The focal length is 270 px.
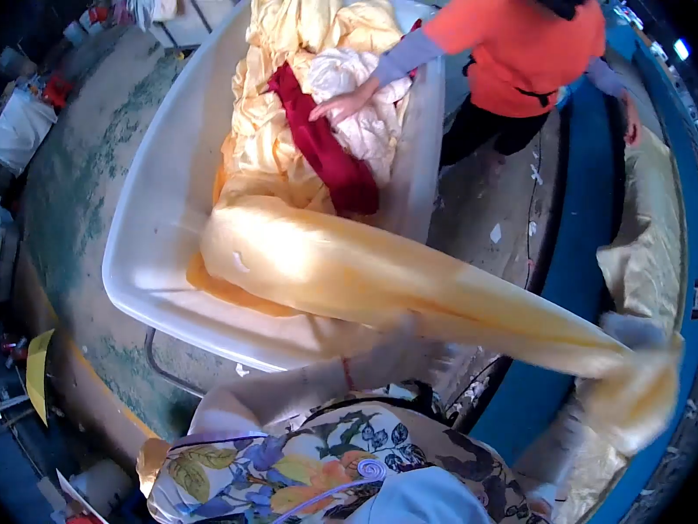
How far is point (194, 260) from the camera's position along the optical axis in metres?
0.822

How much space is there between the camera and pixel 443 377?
1.313 m

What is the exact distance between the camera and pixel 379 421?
237 mm

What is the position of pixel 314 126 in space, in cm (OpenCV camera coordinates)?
(-9.5, -39.4, 70.1)

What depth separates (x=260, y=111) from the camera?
0.772 metres

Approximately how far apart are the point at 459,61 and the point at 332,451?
1.057 metres

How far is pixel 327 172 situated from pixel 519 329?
0.577 m

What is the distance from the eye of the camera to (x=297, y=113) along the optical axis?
2.501ft

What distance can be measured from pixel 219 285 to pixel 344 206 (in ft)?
1.707

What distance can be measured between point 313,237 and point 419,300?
18.6cm

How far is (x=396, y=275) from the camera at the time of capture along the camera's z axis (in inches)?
12.51

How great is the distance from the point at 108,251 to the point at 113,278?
0.073m

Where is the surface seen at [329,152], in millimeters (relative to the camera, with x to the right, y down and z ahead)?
(-50, -295, 679)

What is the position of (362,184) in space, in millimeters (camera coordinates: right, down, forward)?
(37, -207, 694)

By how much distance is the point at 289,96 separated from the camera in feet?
2.553

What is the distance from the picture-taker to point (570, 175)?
1186 mm

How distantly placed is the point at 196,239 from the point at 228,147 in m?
0.359

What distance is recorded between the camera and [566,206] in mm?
1167
